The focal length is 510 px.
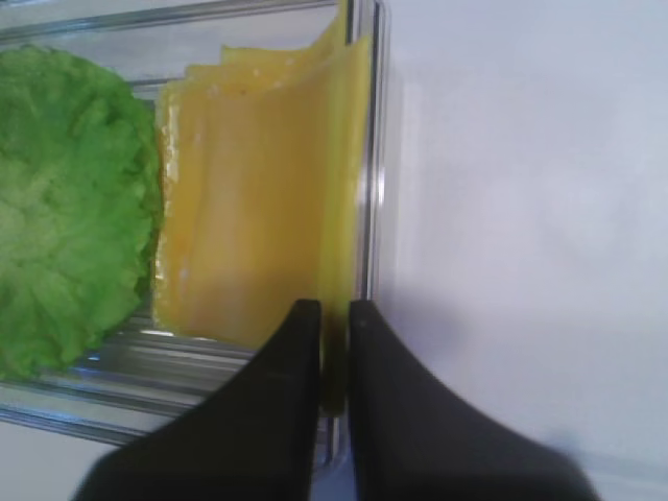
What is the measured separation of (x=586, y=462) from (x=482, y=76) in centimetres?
13.4

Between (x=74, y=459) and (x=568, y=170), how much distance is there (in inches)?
9.43

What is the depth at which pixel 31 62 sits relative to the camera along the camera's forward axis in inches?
7.67

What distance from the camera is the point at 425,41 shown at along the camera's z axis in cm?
18.9

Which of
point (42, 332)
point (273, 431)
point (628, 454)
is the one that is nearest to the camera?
point (273, 431)

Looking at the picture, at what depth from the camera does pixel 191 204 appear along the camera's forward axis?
176mm

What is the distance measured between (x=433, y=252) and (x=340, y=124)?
0.075 metres

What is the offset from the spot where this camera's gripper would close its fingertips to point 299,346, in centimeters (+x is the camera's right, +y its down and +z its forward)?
(-0.6, -0.5, -3.0)

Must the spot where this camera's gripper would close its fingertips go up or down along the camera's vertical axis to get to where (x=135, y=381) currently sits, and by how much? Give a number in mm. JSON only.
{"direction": "down", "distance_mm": 37}

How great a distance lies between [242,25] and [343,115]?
109mm

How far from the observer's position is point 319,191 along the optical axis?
139 millimetres

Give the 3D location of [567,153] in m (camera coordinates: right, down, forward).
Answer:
(0.077, -0.027, 0.172)

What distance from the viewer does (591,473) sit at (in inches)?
6.53

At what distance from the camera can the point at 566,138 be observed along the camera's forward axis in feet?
0.564

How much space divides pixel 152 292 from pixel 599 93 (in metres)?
0.166

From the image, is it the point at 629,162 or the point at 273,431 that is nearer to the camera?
the point at 273,431

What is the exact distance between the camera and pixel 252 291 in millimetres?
159

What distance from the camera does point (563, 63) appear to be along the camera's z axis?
17.3 centimetres

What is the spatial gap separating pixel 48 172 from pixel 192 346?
8.7cm

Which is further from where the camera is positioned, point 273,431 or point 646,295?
point 646,295

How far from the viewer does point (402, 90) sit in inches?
7.50

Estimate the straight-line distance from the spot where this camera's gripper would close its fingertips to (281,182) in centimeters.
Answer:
5.5

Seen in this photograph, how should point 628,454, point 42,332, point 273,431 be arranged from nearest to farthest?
point 273,431
point 628,454
point 42,332

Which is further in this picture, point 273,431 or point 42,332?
point 42,332

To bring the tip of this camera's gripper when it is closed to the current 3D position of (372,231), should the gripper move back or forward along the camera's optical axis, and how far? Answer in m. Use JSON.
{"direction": "forward", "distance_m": 0.068}

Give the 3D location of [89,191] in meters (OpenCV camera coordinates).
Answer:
(-0.091, -0.016, 0.189)

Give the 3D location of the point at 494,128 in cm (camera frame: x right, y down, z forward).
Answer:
(5.5, -3.7, 17.9)
